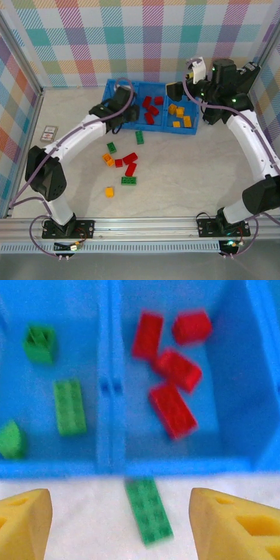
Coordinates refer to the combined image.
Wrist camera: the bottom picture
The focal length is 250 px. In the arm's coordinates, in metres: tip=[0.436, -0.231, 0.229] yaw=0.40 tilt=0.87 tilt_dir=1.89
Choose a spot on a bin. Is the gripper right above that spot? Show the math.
Bin: pixel (186, 467)
Where the gripper would land: (102, 512)
Gap right in the image ≈ 0.079 m
Gap up in the image ≈ 0.040 m
Image right, in the arm's axes = (cos(yaw), sin(yaw)) = (cos(0.40), sin(0.40)) = (0.921, 0.389)
Image up, in the arm's axes = (-sin(yaw), cos(yaw)) = (-0.389, 0.921)
Move = gap right * image right + gap up * image up = 0.079 * (0.921, 0.389) + 0.040 * (-0.389, 0.921) = (0.057, 0.068) m
Target = tip + move = (0.436, -0.231) + (0.057, 0.068) = (0.493, -0.163) m
Distance to move = sqrt(0.057^2 + 0.068^2) = 0.089 m
Lined up (within 0.02 m)? 0.089 >= 0.02, so no
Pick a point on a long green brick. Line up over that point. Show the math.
Long green brick: pixel (148, 508)
Where the gripper would land: (102, 512)
Gap right in the image ≈ 0.048 m
Gap up in the image ≈ 0.003 m
Image right, in the arm's axes = (cos(yaw), sin(yaw)) = (cos(0.40), sin(0.40)) = (0.921, 0.389)
Image up, in the arm's axes = (-sin(yaw), cos(yaw)) = (-0.389, 0.921)
Move = gap right * image right + gap up * image up = 0.048 * (0.921, 0.389) + 0.003 * (-0.389, 0.921) = (0.043, 0.021) m
Target = tip + move = (0.436, -0.231) + (0.043, 0.021) = (0.479, -0.210) m
Distance to move = sqrt(0.043^2 + 0.021^2) = 0.048 m
Lined up to begin with (within 0.02 m)? 0.048 >= 0.02, so no
